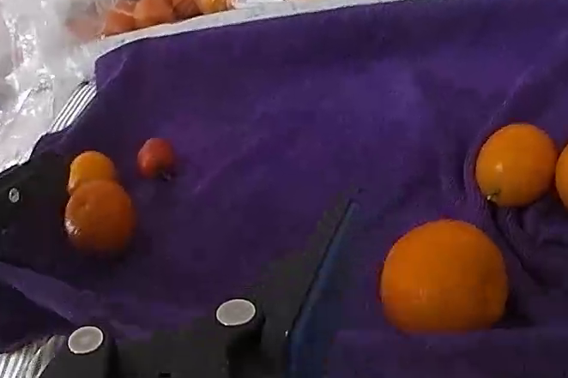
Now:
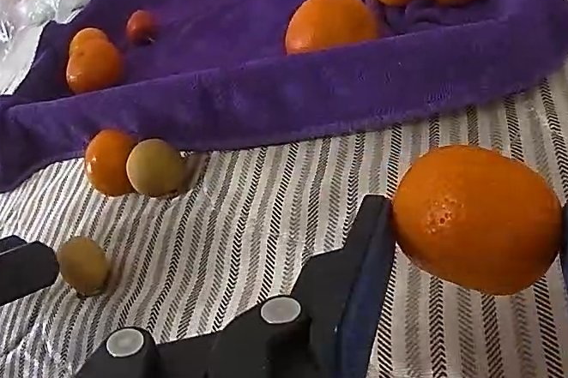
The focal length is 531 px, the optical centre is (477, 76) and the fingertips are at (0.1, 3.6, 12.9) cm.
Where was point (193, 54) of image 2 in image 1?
[221, 212]
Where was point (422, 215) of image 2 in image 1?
out of view
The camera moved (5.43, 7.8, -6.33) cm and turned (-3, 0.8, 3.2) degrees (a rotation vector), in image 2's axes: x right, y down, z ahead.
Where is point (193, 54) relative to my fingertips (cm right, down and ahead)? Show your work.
Match in image 1: (221, 212)
Lens distortion: too large to triangulate
Depth by eye: about 29.1 cm
Right of the camera: about -17.3 cm
Down from the camera: about -1.3 cm
From the fingertips = (right, down, depth) - fingertips = (-17.3, -1.3, 29.1) - (0.1, 3.6, 12.9) = (-17.4, -4.9, 16.2) cm
Is that point where the fingertips would close? no
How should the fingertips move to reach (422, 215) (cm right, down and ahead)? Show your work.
Match in image 1: out of view, so can't triangulate
Depth by eye: about 11.2 cm
Right of the camera = (x - centre x) * depth / focal length = (422 - 477) * 11.2 / 531 = -1.2 cm
Down from the camera = (y - centre y) * depth / focal length = (215 - 76) * 11.2 / 531 = 2.9 cm
From the fingertips = (right, down, depth) - fingertips = (-1.2, 2.9, 11.2) - (0.1, 3.6, 12.9) = (-1.3, -0.7, -1.7) cm
Is that point where the fingertips would close? maybe
